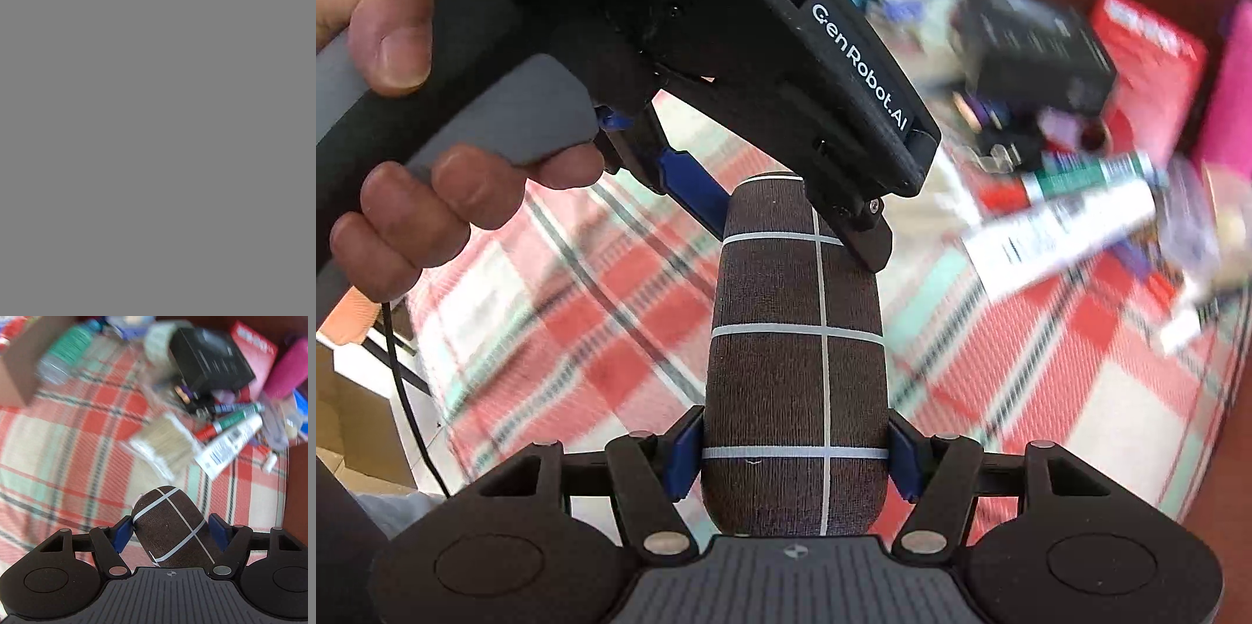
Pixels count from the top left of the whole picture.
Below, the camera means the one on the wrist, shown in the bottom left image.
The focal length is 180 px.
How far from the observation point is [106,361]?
26.2 cm

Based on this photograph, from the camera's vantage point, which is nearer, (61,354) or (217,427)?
(61,354)

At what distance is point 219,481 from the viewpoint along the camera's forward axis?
26.5 cm

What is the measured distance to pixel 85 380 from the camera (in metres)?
0.245

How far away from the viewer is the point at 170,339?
20.3 cm

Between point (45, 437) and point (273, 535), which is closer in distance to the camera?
point (273, 535)

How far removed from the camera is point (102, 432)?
9.25 inches

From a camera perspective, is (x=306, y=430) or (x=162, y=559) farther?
(x=306, y=430)

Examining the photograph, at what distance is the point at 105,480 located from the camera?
223 mm

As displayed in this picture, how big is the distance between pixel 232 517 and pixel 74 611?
0.270m

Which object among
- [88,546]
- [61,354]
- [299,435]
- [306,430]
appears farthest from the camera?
[299,435]

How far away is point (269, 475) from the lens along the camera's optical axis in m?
0.296

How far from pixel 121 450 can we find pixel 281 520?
334 millimetres

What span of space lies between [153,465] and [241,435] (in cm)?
15.1

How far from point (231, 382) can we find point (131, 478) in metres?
0.192

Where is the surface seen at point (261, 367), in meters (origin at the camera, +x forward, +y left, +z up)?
(0.252, -0.200, 0.202)

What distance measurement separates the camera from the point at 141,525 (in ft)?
0.432

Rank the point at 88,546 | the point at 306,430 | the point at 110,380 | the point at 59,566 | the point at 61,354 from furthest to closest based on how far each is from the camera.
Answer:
the point at 306,430 → the point at 110,380 → the point at 61,354 → the point at 88,546 → the point at 59,566

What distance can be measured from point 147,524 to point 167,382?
20.4cm

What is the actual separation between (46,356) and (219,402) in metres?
0.275

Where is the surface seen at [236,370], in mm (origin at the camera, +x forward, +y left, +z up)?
(195, -109, 138)

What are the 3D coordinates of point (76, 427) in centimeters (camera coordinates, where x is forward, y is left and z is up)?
(22.7, 10.9, 5.9)

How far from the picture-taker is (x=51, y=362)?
176 mm
